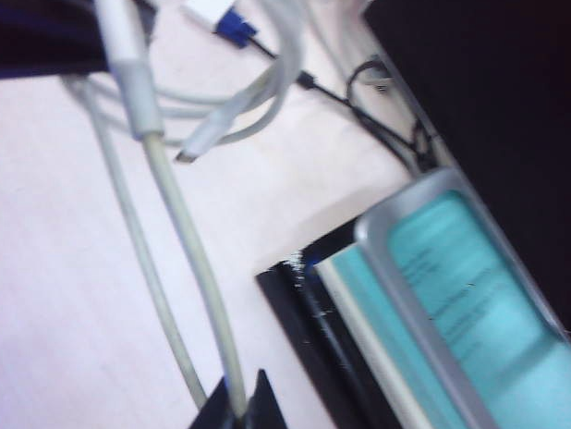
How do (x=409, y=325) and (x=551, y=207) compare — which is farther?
(x=409, y=325)

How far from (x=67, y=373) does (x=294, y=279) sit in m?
0.189

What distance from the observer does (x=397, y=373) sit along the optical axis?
342 mm

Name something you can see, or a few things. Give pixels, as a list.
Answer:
- single strand (198, 256)
- plug housing (127, 55)

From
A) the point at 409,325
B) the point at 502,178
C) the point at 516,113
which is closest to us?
the point at 516,113

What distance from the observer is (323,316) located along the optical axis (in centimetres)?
36.1

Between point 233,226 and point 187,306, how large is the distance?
0.280ft

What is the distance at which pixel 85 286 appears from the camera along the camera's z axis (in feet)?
1.125

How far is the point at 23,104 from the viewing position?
36.9 cm

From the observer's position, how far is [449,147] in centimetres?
28.2

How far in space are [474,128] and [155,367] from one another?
0.973 ft

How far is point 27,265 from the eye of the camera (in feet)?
1.090

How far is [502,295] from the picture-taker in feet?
1.212

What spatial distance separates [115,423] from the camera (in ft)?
1.058

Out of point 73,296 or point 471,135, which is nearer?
point 471,135

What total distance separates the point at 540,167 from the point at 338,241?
182mm

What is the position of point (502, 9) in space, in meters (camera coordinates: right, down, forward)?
(0.111, -0.105, 0.216)

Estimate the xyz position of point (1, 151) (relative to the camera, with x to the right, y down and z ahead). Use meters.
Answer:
(-0.235, -0.052, 0.351)
